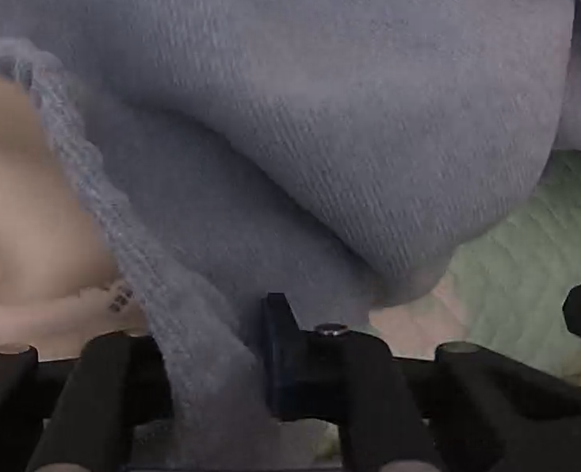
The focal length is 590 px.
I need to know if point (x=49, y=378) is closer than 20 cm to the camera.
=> Yes.
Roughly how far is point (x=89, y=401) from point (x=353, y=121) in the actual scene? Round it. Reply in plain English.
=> Roughly 9 cm in a straight line.
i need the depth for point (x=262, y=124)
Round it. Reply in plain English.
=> Roughly 14 cm from the viewpoint.
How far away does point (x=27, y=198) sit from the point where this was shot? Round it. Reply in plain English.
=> About 14 cm.
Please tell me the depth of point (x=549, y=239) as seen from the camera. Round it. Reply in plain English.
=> 28 cm, roughly.
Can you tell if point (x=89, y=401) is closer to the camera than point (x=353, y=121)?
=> Yes.
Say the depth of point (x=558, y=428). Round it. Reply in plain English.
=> Roughly 7 cm from the viewpoint.
